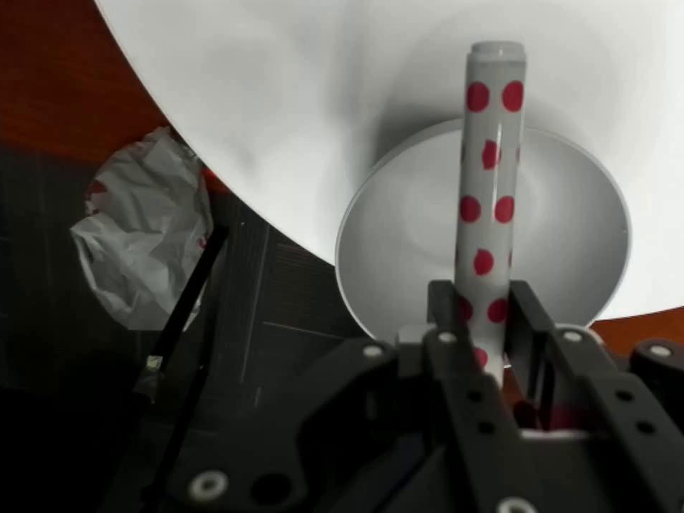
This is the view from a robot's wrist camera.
Q: depth of the spot at [421, 244]
(A) 61 cm
(B) 36 cm
A: B
Q: depth of the spot at [236, 241]
(A) 66 cm
(B) 129 cm
A: B
Q: depth of the spot at [375, 43]
(A) 9 cm
(B) 16 cm
(C) 30 cm
(D) 54 cm
A: C
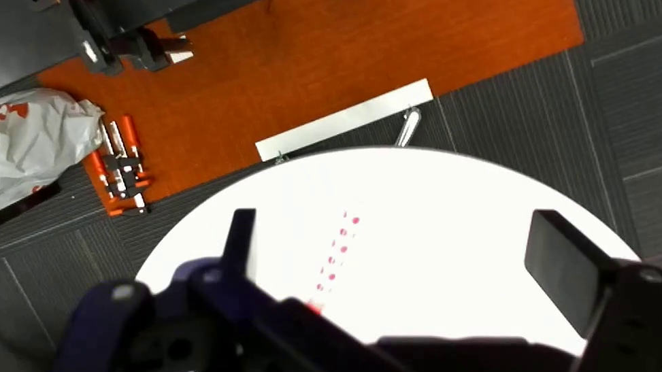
Q: depth of the spot at [135, 15]
(A) 92 cm
(B) 44 cm
A: B
Q: depth of the spot at [354, 216]
(A) 11 cm
(B) 48 cm
(C) 18 cm
(D) 29 cm
A: B
Q: depth of the spot at [416, 54]
(A) 121 cm
(B) 212 cm
A: A
